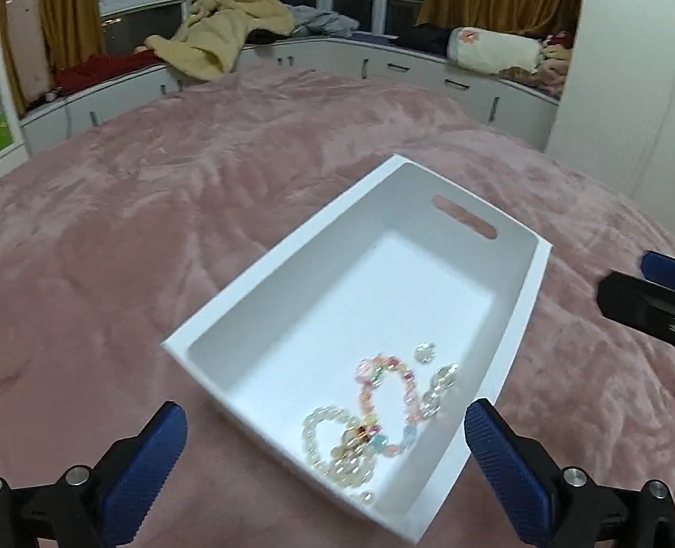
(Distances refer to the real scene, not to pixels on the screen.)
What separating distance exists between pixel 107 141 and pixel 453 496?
95.9 cm

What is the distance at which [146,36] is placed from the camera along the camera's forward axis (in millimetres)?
1483

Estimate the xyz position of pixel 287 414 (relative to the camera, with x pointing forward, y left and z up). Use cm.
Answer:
(26.5, 4.1, -11.4)

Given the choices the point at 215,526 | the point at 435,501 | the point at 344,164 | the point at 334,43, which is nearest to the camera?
the point at 435,501

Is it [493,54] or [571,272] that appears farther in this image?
[493,54]

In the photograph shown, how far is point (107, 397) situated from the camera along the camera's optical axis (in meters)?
0.244

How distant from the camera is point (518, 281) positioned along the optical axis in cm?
30.4

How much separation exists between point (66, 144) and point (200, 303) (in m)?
0.833

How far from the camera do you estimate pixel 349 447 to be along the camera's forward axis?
25.1cm

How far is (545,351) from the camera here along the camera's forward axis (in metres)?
0.319

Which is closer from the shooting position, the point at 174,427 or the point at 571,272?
the point at 174,427

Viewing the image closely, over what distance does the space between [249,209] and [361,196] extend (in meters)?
0.182

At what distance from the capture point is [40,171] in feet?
1.988

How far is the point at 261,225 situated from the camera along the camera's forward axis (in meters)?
0.407

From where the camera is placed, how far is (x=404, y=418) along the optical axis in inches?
10.67

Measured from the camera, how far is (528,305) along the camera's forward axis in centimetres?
24.0

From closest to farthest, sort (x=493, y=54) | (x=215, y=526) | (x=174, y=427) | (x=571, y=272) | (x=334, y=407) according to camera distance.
(x=174, y=427) → (x=215, y=526) → (x=334, y=407) → (x=571, y=272) → (x=493, y=54)

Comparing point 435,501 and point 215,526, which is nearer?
point 435,501

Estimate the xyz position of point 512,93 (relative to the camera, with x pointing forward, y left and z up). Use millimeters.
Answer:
(1327, -822, 867)

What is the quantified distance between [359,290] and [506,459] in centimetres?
28.1

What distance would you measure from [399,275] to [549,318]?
7.41 inches

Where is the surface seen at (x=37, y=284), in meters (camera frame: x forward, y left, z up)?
(0.298, 0.354, -0.002)

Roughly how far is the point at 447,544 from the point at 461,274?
11.14 inches
